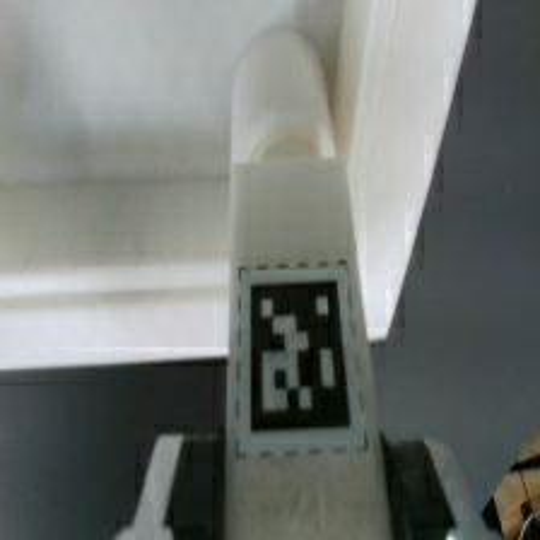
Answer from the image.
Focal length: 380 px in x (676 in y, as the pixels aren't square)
[INFO] camera depth of point (22, 114): 131mm
[INFO] camera depth of point (304, 68): 120mm
[INFO] camera depth of point (365, 109): 110mm
[INFO] camera depth of point (432, 420): 252mm
[INFO] camera depth of point (259, 104): 114mm
